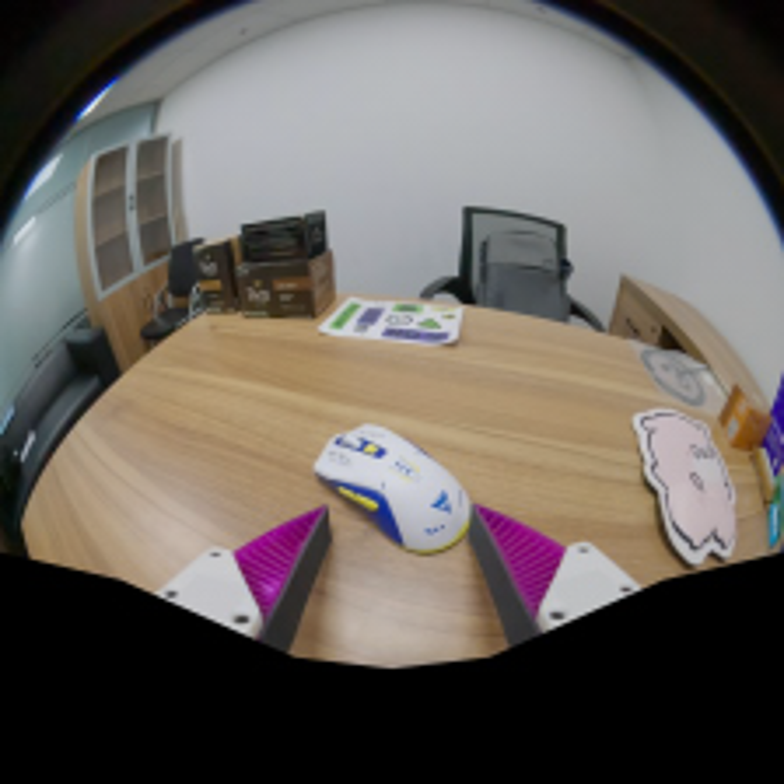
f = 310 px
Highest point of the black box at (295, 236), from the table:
0.16m
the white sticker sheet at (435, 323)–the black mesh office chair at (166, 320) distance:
1.97m
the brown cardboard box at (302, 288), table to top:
0.09m
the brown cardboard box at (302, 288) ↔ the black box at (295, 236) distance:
0.08m
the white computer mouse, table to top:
0.04m
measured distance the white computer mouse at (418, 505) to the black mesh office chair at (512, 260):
1.00m
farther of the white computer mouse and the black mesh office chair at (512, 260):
The black mesh office chair
